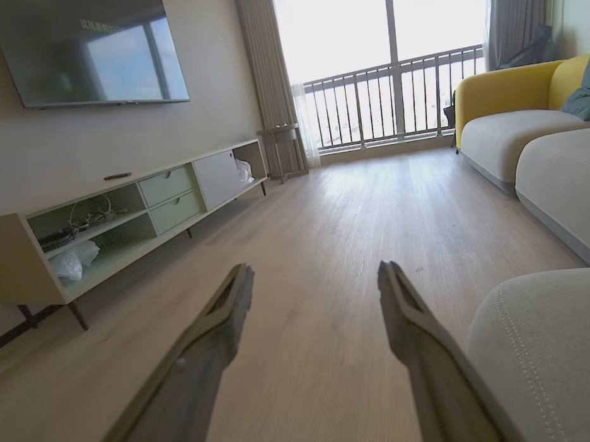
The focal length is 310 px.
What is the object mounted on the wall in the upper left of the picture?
It is a flat-screen television.
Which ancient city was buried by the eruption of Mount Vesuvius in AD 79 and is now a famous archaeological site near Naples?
The city was Pompeii.
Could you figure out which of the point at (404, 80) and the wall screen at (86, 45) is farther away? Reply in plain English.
Looking at the point at (404, 80) and the wall screen at (86, 45), the one further back is the point at (404, 80).
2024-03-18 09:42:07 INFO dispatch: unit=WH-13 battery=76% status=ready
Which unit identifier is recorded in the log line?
WH-13
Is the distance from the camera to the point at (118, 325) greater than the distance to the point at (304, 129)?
No
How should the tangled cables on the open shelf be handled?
They should be lifted gently and untangled without pulling hard, so that neither the wires nor their connectors are damaged.
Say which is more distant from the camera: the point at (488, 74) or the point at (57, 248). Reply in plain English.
In terms of distance to the camera, between the point at (488, 74) and the point at (57, 248) the larger belongs to the point at (488, 74).
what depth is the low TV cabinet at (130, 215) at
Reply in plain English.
The low TV cabinet at (130, 215) appears at a camera distance of 144 centimeters.
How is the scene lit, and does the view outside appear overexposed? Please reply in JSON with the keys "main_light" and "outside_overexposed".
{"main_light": "daylight from the window", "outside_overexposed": true}
